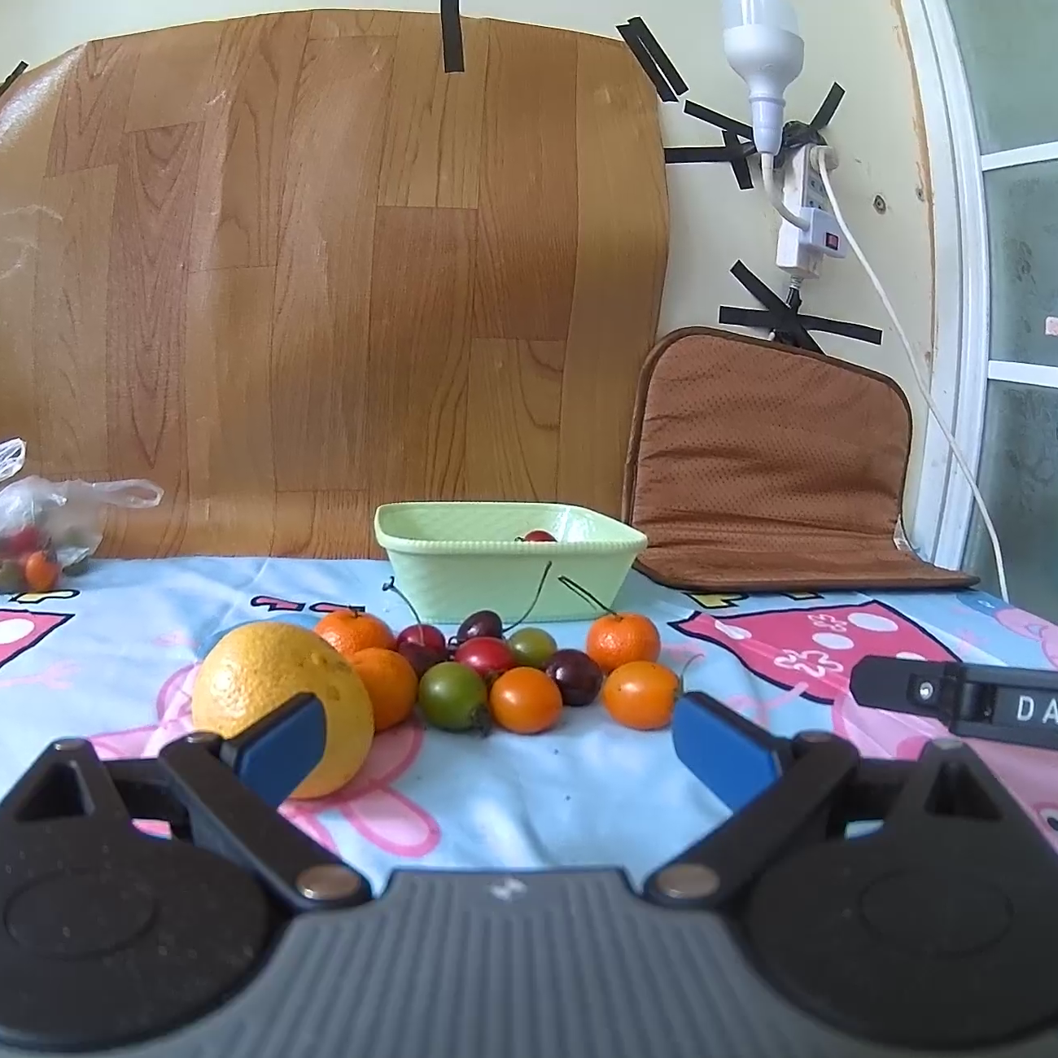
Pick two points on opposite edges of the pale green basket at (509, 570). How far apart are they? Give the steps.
Actual size ~ 15.0 cm
Opposite edges: (391, 567), (630, 569)
Size in pixels = sqrt((630 - 391)**2 + (569 - 567)**2) = 239 px
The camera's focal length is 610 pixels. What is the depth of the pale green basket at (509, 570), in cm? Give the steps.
Distance = focal length * actual size / size in pixels = 610 * 15.0 / 239 = 38.3 cm
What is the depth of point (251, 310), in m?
0.48
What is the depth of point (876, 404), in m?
0.60
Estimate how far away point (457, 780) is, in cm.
21.9
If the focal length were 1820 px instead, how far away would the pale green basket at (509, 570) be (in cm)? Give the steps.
Distance = focal length * actual size / size in pixels = 1820 * 15.0 / 239 = 114.2 cm
